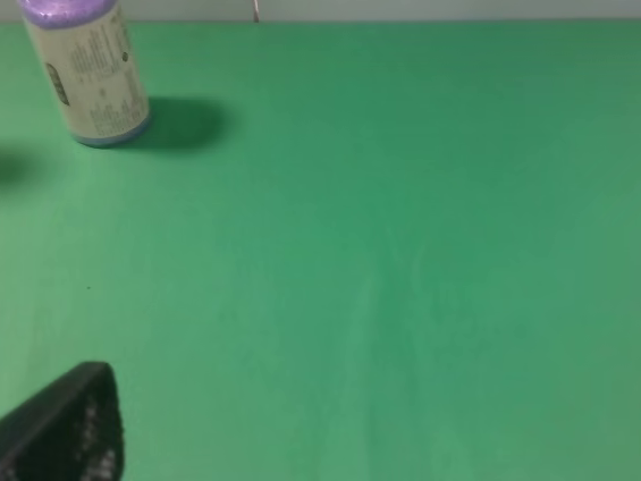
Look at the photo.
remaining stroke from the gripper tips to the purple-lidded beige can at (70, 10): 353 millimeters.
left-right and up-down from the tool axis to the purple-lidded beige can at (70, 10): Left: 182 millimeters / up: 26 millimeters.
